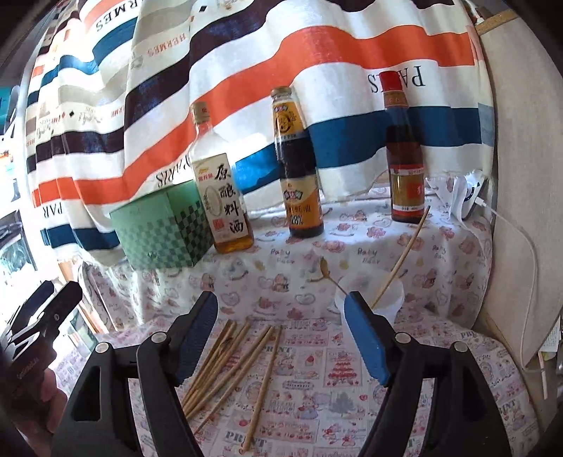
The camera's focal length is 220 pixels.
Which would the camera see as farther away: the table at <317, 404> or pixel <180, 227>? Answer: pixel <180, 227>
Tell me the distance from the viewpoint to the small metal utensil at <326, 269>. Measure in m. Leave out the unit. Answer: 0.324
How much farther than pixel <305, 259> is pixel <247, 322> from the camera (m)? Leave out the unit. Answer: 0.069
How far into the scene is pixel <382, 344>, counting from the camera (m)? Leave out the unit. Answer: 0.067
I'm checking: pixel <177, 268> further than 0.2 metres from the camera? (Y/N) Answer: Y
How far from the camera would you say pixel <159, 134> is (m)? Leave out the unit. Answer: 0.344
